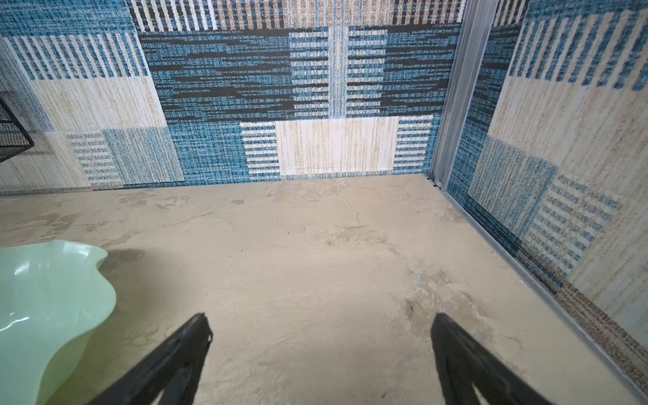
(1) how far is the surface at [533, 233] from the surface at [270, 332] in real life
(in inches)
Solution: Roughly 14.5 in.
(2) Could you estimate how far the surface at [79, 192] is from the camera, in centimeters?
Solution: Estimated at 45.1 cm.
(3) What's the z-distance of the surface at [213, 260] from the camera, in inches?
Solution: Roughly 11.7 in from the viewpoint.
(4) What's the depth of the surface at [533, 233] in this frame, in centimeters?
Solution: The surface at [533, 233] sits about 31.8 cm away.
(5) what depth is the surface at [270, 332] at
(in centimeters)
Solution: 22.0 cm.
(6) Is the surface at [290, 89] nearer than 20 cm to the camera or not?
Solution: No
